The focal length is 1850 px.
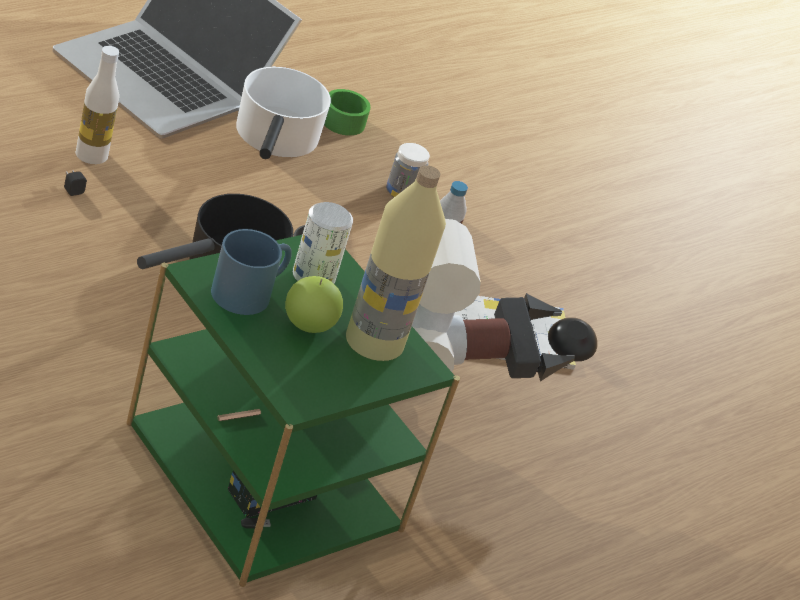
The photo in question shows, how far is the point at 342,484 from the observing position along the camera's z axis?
8.859ft

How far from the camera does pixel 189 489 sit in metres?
2.821

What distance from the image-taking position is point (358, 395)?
8.544ft

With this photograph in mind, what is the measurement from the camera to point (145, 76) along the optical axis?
11.935 ft

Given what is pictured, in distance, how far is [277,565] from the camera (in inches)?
108.21

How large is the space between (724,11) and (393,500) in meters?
2.027

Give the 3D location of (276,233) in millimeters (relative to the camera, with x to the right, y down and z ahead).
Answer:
(-221, -119, 3303)

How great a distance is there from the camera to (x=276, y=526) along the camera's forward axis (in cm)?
280.8

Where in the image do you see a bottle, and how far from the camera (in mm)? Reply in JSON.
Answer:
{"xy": [398, 269], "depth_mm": 2566}

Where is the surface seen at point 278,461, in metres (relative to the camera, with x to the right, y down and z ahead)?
(-0.168, 0.223, 2.556)

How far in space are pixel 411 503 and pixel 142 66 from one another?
48.97 inches

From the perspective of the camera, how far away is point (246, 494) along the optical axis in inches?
109.84

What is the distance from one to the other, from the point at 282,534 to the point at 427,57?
4.901 ft

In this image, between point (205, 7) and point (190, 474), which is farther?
point (205, 7)

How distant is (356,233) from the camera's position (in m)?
3.443

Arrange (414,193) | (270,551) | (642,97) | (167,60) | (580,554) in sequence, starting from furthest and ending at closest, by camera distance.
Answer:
(642,97), (167,60), (580,554), (270,551), (414,193)

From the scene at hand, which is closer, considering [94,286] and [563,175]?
[94,286]

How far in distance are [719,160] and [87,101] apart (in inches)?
55.15
